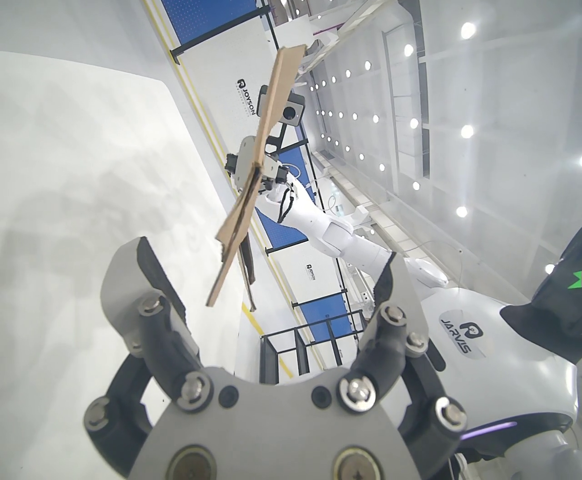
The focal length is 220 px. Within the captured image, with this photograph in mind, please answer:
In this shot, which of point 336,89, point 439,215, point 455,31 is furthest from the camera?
point 336,89

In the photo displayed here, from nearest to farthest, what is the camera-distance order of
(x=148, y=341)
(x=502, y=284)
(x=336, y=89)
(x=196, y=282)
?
(x=148, y=341), (x=196, y=282), (x=502, y=284), (x=336, y=89)

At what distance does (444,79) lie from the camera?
9.138ft

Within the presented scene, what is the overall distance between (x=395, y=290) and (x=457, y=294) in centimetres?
50.7

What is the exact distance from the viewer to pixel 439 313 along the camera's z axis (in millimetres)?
427

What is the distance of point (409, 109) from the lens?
147.14 inches

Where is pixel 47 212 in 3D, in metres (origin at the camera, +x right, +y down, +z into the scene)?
(-0.226, -0.031, 0.198)

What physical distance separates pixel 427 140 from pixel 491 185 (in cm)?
147.6

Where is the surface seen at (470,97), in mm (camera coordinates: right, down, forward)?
(2410, -1831, 2509)

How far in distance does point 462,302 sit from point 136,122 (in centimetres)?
72.5

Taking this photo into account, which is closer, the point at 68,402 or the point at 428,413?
the point at 428,413

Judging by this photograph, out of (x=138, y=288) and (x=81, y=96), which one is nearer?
(x=138, y=288)

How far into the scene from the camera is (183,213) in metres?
0.46

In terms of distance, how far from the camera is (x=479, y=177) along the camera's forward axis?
2.78 meters

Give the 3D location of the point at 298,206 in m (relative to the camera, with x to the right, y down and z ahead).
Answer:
(0.044, -0.079, 0.459)

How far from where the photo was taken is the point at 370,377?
63mm

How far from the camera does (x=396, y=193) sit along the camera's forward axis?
486.6cm

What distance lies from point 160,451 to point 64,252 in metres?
0.25

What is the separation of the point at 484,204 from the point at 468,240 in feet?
2.39

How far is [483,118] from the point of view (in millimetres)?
2439

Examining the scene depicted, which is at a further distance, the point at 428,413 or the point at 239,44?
the point at 239,44

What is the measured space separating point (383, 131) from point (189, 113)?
13.613ft

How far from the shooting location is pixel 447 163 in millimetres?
3273
